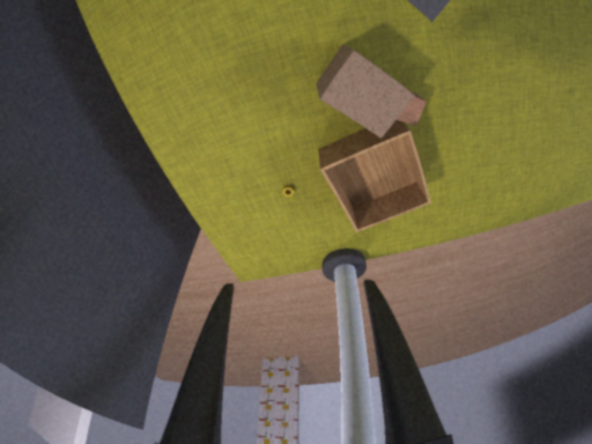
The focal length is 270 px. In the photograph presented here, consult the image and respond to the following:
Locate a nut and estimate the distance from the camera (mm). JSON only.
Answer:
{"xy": [288, 187], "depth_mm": 416}

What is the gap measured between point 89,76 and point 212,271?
1663 millimetres

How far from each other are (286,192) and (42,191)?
42.7 cm

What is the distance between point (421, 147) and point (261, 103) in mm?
240

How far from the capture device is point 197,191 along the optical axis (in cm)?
43.3

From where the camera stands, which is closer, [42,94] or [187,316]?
[42,94]

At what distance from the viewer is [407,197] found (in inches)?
15.61

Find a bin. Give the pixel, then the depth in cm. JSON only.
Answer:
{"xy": [375, 175], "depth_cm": 40.3}

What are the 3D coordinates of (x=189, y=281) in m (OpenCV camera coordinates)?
(-0.858, 0.477, 2.042)

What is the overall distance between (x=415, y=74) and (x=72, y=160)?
595mm

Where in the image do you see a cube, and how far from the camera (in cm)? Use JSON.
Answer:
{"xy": [413, 110], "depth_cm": 29.8}

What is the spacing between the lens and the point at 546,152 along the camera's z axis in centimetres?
34.6

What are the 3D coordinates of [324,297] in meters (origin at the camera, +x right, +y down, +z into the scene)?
(0.228, 0.609, 2.132)

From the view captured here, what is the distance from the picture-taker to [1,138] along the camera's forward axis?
233 millimetres

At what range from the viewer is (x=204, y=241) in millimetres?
1720

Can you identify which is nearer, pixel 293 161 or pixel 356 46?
pixel 356 46

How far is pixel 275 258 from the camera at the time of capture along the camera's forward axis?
54.0 cm

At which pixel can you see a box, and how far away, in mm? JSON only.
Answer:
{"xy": [362, 91], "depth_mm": 251}

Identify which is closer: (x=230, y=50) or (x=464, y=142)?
(x=230, y=50)

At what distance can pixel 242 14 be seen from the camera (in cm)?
25.5

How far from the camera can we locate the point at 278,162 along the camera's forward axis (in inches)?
15.60
